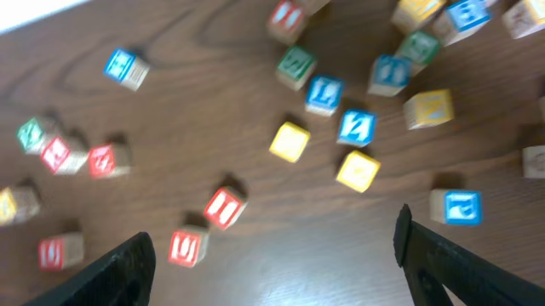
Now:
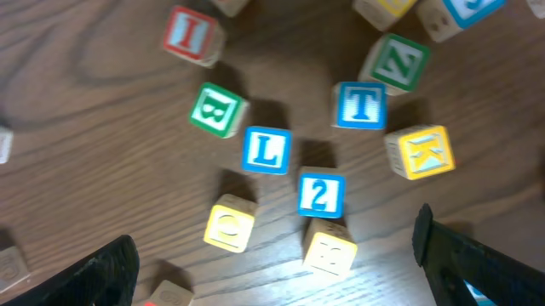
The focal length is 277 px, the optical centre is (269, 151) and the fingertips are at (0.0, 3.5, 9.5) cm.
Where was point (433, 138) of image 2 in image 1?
[439, 97]
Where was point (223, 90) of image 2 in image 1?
[302, 52]
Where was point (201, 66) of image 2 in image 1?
[284, 44]
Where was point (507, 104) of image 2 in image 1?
[496, 91]
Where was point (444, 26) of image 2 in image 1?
[449, 34]
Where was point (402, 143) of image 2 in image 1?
[416, 99]
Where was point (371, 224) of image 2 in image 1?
[388, 166]
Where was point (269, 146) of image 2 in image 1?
[326, 90]
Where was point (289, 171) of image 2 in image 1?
[335, 114]
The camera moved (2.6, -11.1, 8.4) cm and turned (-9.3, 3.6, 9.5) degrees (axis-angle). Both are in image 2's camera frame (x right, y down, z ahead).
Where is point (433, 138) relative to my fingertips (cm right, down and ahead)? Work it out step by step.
Same point in image 1: (439, 97)
Lens distortion: small
Without the rotation = (439, 97) rotated by (9.3, -3.6, -9.5) degrees = (409, 24)
Parallax in y = 24 − 138 = -114 px
Pixels from centre = 24 − 151 = -127 px
Depth = (focal length × move down − pixels from centre × move ahead) ÷ parallax = (277 × (-11.1) − (-127) × 8.4) ÷ (-114) = (-3074.7 − (-1066.8)) ÷ (-114) = -2007.9 ÷ (-114) = 17.6 cm
Right of the camera = (x − centre x) × depth ÷ focal length = (433 − 269) × 17.6 ÷ 277 = 10.4 cm
Down from the camera = (y − centre y) × depth ÷ focal length = (138 − 151) × 17.6 ÷ 277 = -0.8 cm
From the fingertips = (right, down, depth) − fingertips = (10.4, -0.8, 17.6) − (0.0, 3.5, 9.5) = (10.4, -4.3, 8.1) cm
Between the fingers? no
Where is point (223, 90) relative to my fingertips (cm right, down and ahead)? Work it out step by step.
Same point in image 1: (302, 52)
Lens distortion: small
Without the rotation = (302, 52) rotated by (9.3, -3.6, -9.5) degrees = (264, -5)
Parallax in y = -5 − 90 = -95 px
Pixels from centre = -5 − 151 = -156 px
Depth = (focal length × move down − pixels from centre × move ahead) ÷ parallax = (277 × (-11.1) − (-156) × 8.4) ÷ (-95) = (-3074.7 − (-1310.4)) ÷ (-95) = -1764.3 ÷ (-95) = 18.6 cm
Right of the camera = (x − centre x) × depth ÷ focal length = (223 − 269) × 18.6 ÷ 277 = -3.1 cm
Down from the camera = (y − centre y) × depth ÷ focal length = (90 − 151) × 18.6 ÷ 277 = -4.1 cm
From the fingertips = (right, down, depth) − fingertips = (-3.1, -4.1, 18.6) − (0.0, 3.5, 9.5) = (-3.1, -7.6, 9.1) cm
Between the fingers? no
